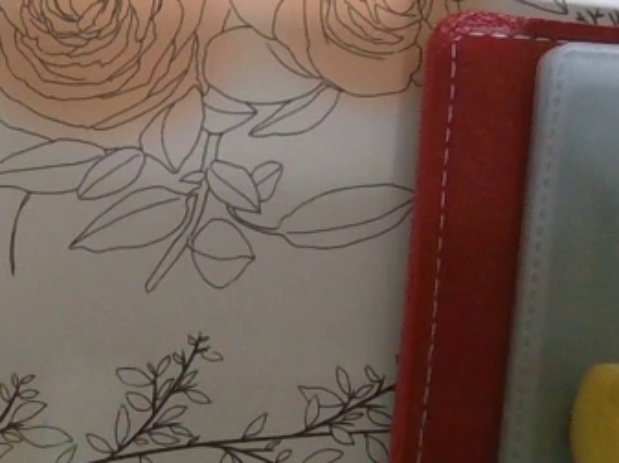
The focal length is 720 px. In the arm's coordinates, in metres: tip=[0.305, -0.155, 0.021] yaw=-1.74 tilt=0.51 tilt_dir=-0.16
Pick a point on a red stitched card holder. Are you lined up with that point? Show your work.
Red stitched card holder: pixel (482, 56)
Spot straight below the gripper: (221, 386)
Error right in the picture ≈ 0.036 m
Error up in the picture ≈ 0.046 m
Picture right, in the arm's axes = (cos(yaw), sin(yaw)) = (cos(-1.74), sin(-1.74)) = (-0.168, -0.986)
Picture up, in the arm's axes = (-sin(yaw), cos(yaw)) = (0.986, -0.168)
Move = error right × picture right + error up × picture up = 0.036 × (-0.168, -0.986) + 0.046 × (0.986, -0.168) = (0.039, -0.043) m
Goal = tip + move = (0.305, -0.155) + (0.039, -0.043) = (0.344, -0.198) m
Length of the move = √(0.039² + (-0.043)²) = 0.058 m
Lined up (within 0.02 m)? 0.058 ≥ 0.02, so no
